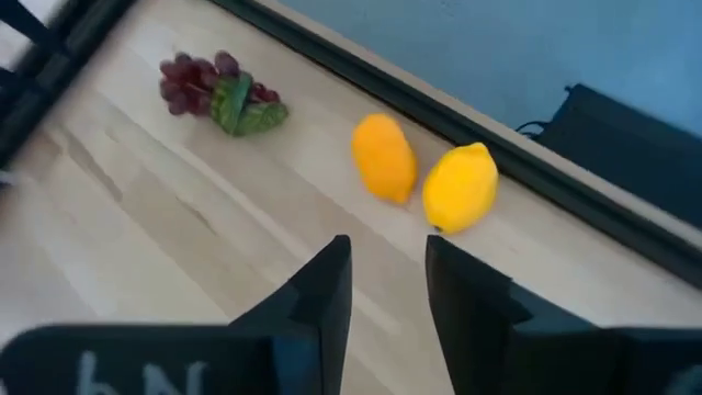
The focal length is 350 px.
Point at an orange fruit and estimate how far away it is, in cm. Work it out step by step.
Position in the image: (385, 159)
Edges: (362, 119), (406, 201)
Span in pixels = sqrt((406 - 362)**2 + (201 - 119)**2) = 93 px
Physical span ~ 7.6 cm
Distance from the camera = focal length * physical span / span in pixels = 350 * 7.6 / 93 = 28.6 cm
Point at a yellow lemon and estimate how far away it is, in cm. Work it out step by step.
Position in the image: (462, 189)
Edges: (423, 201), (499, 175)
Span in pixels = sqrt((499 - 423)**2 + (201 - 175)**2) = 80 px
Physical span ~ 5.8 cm
Distance from the camera = focal length * physical span / span in pixels = 350 * 5.8 / 80 = 25.4 cm
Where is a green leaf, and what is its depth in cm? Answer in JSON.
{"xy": [219, 93], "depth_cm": 30.8}
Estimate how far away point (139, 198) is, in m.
0.38
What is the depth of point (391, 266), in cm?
29.8
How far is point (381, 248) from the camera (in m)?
0.30
